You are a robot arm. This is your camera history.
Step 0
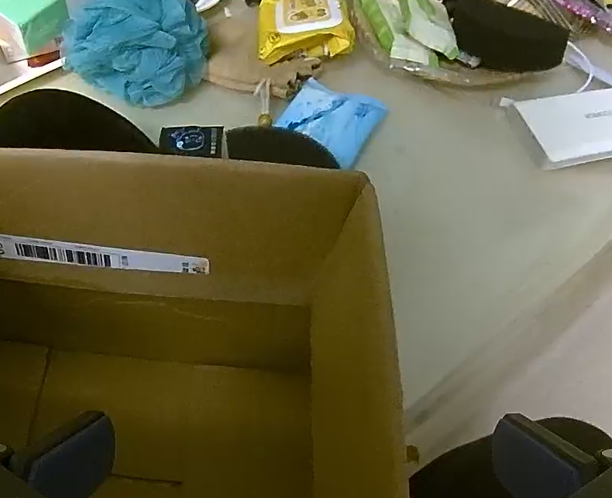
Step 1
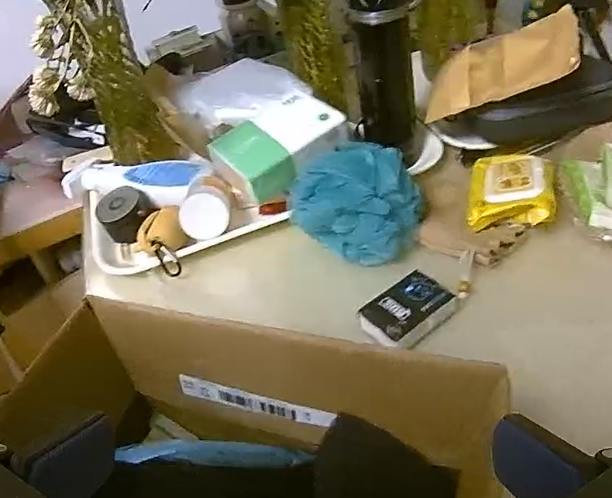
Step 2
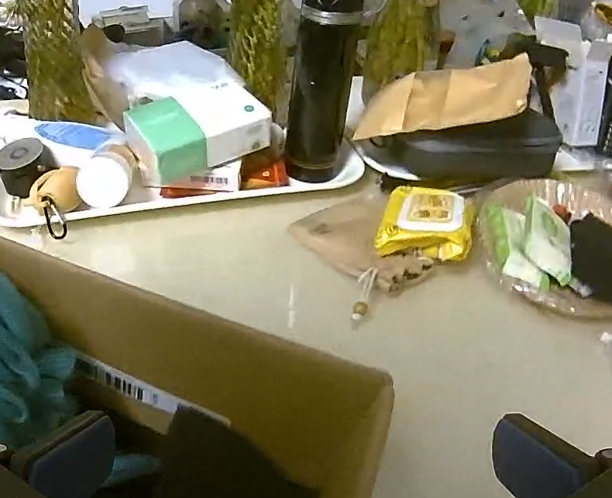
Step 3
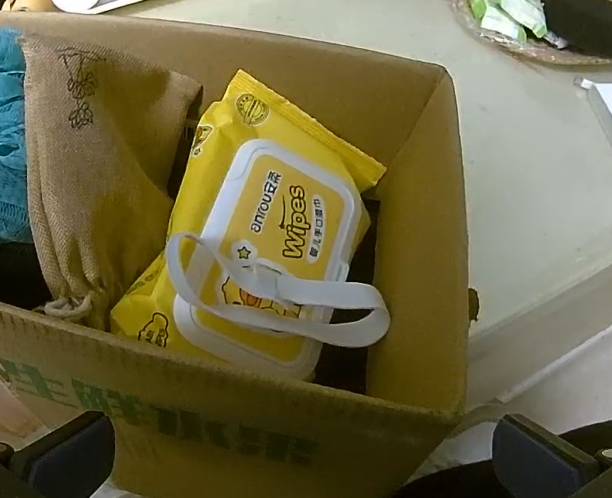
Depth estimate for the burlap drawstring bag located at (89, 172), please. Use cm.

20.3 centimeters

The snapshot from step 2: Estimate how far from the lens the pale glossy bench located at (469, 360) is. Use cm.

46.9 centimeters

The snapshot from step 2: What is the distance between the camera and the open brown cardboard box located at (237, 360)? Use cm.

25.1 centimeters

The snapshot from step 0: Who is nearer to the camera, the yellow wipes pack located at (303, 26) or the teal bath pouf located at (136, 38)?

the teal bath pouf

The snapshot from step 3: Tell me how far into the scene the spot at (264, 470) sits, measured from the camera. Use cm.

19.1 centimeters

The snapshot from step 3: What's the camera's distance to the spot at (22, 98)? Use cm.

21.0 centimeters

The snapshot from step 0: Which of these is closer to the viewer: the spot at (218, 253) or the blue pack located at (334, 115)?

the spot at (218, 253)

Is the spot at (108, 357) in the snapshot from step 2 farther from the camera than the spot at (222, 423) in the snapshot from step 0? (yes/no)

no

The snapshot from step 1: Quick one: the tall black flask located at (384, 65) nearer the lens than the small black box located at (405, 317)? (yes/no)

no

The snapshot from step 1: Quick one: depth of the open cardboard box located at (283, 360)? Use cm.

31.0 centimeters

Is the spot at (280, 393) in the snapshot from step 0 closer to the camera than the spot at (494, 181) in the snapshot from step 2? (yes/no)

yes

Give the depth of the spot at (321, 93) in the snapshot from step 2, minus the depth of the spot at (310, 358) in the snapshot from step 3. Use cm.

37.3 centimeters

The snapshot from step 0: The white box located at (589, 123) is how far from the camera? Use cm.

49.4 centimeters

